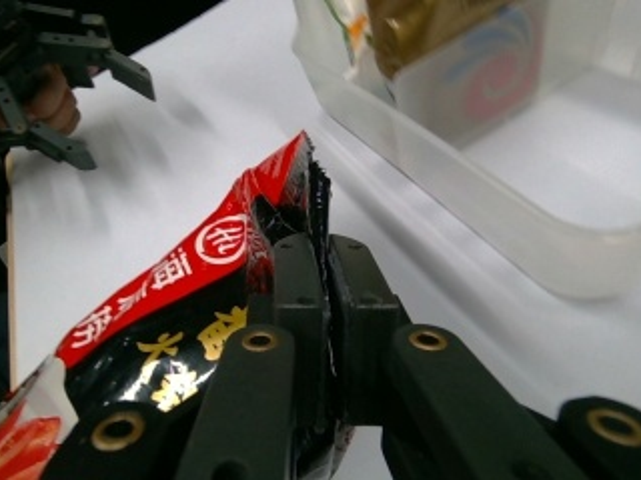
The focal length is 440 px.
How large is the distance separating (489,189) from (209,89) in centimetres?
29.1

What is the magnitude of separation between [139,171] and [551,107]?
0.916 feet

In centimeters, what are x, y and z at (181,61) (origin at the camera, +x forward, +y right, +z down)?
(43.1, -14.2, -18.3)

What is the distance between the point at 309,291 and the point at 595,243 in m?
0.10

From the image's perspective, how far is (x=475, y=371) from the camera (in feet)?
0.21

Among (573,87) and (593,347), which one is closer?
(593,347)

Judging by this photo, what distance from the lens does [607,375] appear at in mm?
159

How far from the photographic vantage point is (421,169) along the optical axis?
21.4 cm

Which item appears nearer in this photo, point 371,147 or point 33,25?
point 371,147

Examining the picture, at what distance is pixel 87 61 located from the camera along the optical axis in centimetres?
29.8

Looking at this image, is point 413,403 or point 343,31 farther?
point 343,31

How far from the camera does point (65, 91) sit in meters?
0.33

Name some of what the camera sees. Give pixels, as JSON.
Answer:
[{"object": "packet", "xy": [189, 291]}]

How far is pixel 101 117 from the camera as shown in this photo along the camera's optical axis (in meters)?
0.41

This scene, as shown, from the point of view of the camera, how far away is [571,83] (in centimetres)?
25.7

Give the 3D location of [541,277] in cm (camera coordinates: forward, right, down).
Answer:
(17.8, 8.6, 1.4)

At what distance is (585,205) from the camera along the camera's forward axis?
0.672ft

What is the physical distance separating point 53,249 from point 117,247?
0.06 meters
